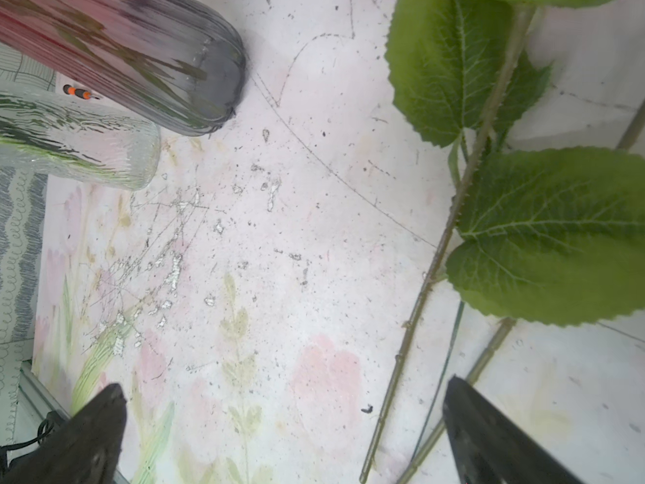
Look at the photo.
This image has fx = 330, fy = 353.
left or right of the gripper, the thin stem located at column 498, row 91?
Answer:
Right.
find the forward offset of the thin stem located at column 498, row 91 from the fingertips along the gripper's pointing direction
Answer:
3.4 in.
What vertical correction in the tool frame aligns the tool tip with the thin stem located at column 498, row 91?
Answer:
2.7 in up.
